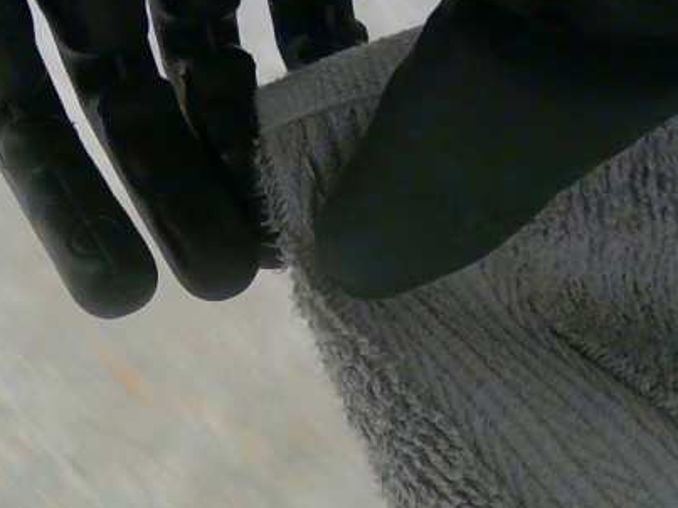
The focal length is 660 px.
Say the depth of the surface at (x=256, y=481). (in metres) 0.706 m
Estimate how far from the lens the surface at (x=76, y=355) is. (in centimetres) 74.9 cm
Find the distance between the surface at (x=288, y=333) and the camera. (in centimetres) 74.3 cm
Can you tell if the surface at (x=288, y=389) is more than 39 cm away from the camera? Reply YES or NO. YES
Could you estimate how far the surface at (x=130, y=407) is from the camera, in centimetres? 73.2 cm
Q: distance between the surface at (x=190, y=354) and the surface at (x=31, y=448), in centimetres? 22.0 cm
